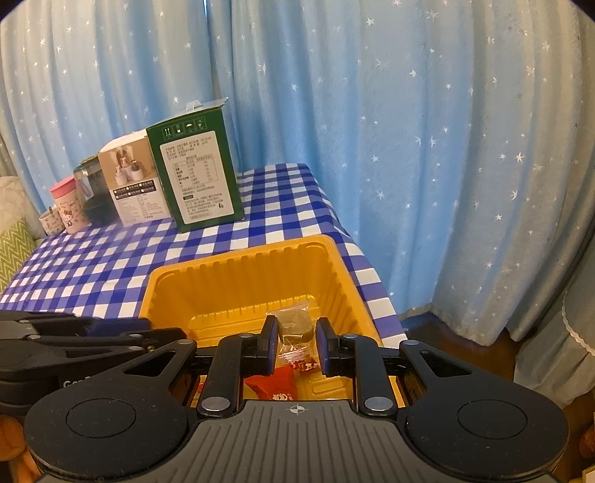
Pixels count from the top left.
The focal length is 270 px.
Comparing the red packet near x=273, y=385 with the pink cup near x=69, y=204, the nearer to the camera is the red packet.
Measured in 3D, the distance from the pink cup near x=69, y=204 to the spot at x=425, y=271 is 117 cm.
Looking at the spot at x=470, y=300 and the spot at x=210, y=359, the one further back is the spot at x=470, y=300.
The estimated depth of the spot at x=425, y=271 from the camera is 96 cm.
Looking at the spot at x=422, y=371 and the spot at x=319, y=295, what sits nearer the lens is the spot at x=422, y=371.
